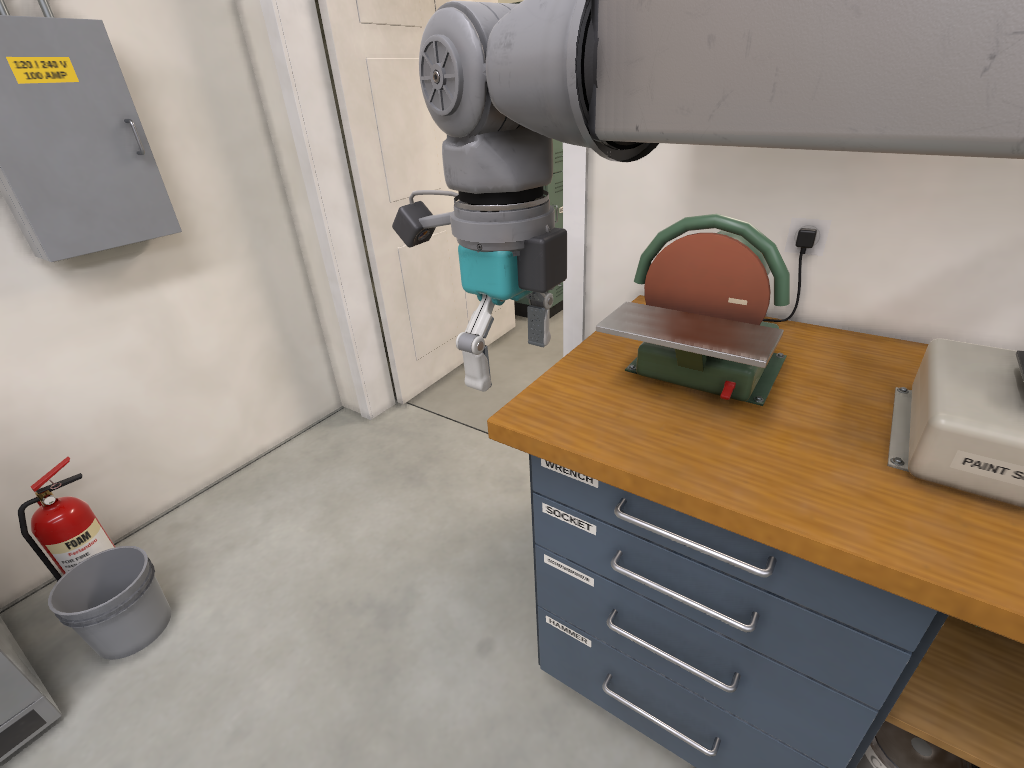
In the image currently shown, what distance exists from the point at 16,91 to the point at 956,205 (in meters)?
2.245

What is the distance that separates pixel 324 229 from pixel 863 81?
7.244ft

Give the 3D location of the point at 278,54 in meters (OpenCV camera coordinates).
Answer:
(-0.829, -1.169, 1.804)

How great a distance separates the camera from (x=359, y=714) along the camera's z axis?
1.361 metres

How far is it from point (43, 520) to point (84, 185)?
39.71 inches

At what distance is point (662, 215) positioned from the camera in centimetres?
130.4

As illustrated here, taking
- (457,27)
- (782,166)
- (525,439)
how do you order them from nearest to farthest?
(457,27) < (525,439) < (782,166)

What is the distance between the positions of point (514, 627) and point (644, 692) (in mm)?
527

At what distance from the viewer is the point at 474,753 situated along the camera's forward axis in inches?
49.89

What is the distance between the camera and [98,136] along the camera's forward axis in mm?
1512

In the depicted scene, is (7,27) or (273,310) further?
(273,310)

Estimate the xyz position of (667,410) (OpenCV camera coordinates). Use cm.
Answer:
(28.5, 4.9, 93.3)

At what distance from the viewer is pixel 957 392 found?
0.739 metres

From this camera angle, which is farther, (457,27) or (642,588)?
(642,588)

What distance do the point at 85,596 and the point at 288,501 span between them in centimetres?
67.9

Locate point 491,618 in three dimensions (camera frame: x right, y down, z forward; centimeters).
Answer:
(-6.4, 73.1, 158.6)

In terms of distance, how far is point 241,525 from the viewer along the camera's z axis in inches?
78.34

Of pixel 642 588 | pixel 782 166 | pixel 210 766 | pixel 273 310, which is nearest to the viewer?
pixel 642 588

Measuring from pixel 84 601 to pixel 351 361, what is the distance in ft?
4.227

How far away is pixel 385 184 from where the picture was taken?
7.319 feet

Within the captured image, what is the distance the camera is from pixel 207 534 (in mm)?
1958

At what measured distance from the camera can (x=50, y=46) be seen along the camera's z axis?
1382mm

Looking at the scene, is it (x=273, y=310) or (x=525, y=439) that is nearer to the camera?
(x=525, y=439)
